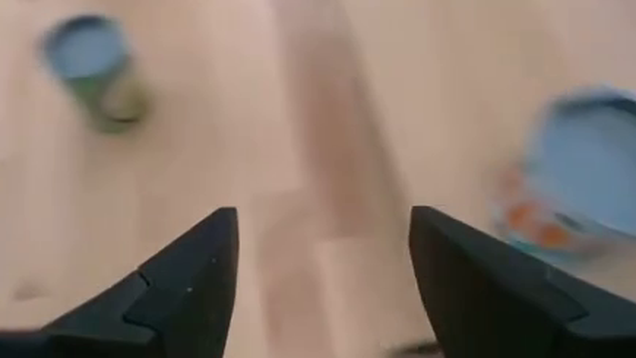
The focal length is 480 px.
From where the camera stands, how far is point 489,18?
0.949 feet

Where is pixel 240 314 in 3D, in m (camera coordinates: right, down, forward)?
(-0.058, 0.101, 0.356)

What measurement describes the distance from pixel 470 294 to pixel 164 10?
47.0 cm

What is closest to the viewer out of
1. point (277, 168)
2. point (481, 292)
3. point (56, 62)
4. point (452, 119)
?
point (481, 292)

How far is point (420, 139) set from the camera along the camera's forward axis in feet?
0.837

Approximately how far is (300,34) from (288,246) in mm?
214

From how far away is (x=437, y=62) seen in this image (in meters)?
0.276

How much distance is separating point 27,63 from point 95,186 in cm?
16.0

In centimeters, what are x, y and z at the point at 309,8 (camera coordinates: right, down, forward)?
(-0.9, -17.6, 47.6)

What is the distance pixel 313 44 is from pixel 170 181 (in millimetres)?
191

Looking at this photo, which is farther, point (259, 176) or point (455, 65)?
point (259, 176)

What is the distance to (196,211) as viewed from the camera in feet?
1.265

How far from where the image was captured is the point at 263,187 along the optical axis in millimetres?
396

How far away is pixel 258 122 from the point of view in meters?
0.421

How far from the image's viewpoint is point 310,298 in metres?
0.362

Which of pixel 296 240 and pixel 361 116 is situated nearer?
pixel 296 240

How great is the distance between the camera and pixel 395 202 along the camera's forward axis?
396 mm

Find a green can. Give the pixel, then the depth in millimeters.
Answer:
(97, 65), 342 millimeters

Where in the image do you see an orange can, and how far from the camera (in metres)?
[616,168], 0.196 metres
